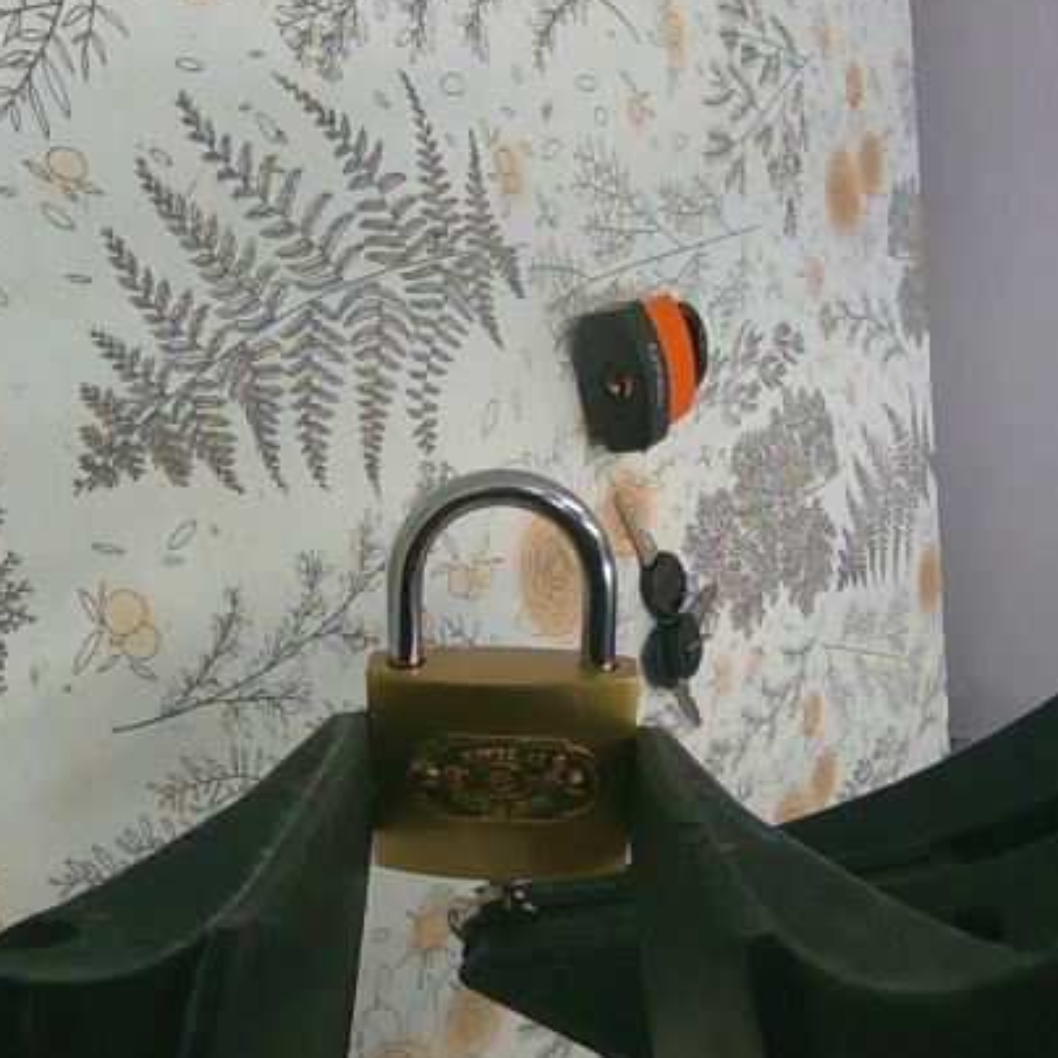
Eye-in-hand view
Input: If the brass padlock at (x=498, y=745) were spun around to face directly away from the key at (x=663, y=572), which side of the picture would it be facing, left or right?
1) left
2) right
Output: 1
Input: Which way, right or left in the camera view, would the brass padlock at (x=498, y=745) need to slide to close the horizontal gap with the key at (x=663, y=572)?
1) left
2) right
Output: 2
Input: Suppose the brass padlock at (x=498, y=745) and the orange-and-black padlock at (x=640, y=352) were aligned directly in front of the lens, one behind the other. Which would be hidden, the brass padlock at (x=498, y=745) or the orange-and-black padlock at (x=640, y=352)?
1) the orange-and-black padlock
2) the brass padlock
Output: 1
